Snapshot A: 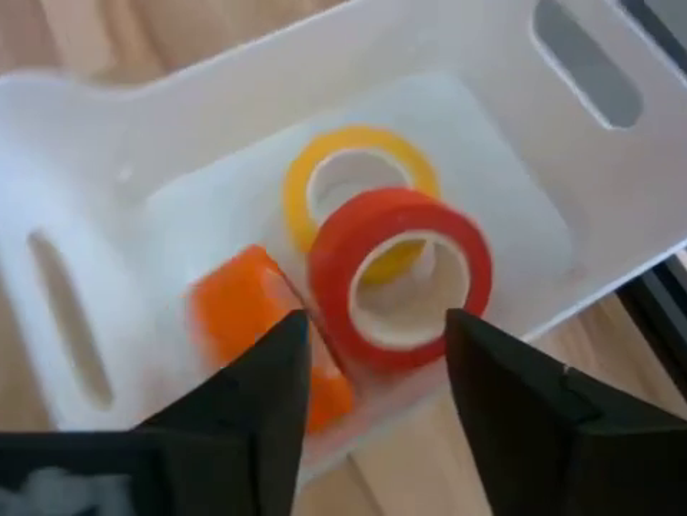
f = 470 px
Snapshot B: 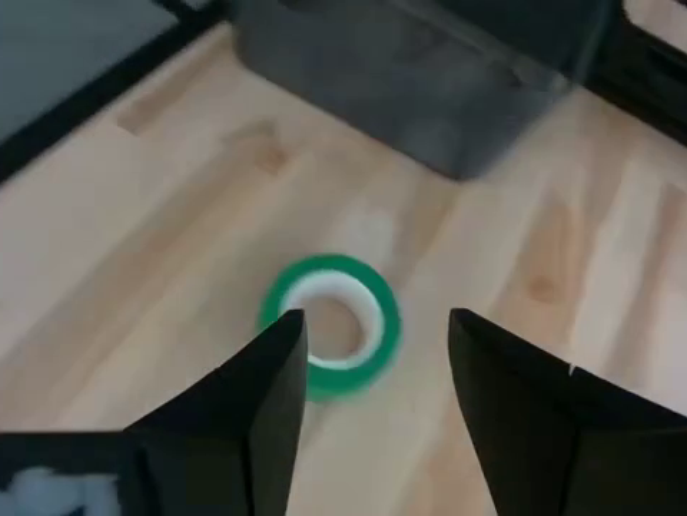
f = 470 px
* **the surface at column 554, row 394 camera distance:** 6.6 centimetres.
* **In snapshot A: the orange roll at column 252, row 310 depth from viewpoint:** 15.0 centimetres.
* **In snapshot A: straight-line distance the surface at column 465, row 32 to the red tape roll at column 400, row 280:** 10.6 centimetres.
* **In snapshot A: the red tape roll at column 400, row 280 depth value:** 17.8 centimetres.
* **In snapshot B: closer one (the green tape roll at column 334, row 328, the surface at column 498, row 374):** The surface at column 498, row 374.
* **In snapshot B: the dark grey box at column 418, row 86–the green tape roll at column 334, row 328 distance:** 12.8 centimetres.
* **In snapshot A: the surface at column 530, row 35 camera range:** 17.8 centimetres.
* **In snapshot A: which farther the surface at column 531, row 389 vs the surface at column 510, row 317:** The surface at column 510, row 317.
